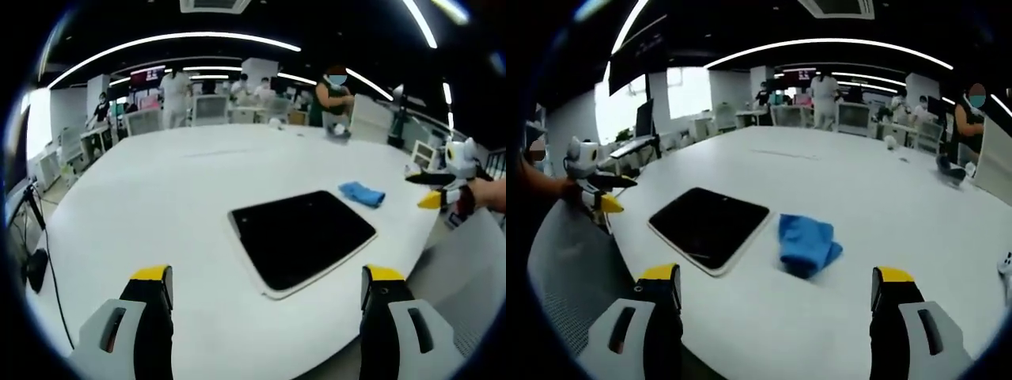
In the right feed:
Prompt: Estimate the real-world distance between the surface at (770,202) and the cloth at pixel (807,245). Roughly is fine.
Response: It comes to 15 centimetres.

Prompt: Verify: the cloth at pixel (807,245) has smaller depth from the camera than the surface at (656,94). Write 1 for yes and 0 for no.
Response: 1

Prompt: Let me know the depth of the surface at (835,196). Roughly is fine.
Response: About 35 centimetres.

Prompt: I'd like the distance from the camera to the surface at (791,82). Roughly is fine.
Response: Roughly 260 centimetres.

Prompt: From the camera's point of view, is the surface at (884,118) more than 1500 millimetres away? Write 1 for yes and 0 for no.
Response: 1

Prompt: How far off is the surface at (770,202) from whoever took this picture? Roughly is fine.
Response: It's about 35 centimetres away.

